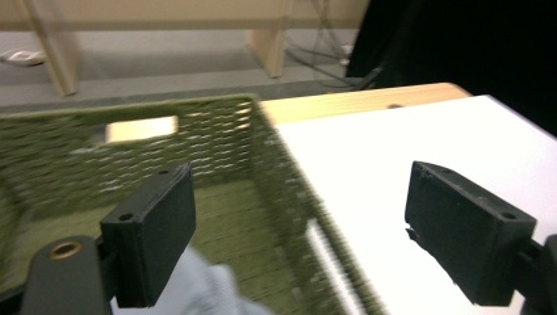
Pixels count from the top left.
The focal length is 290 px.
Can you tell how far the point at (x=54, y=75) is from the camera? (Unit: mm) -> 1392 millimetres.
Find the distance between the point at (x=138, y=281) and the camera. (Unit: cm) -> 6.8 centimetres.
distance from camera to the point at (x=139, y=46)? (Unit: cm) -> 193.7 centimetres.
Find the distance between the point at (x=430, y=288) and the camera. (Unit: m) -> 0.318 metres.
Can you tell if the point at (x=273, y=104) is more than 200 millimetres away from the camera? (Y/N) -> Y.
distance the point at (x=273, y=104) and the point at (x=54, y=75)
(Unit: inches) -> 55.1 inches.
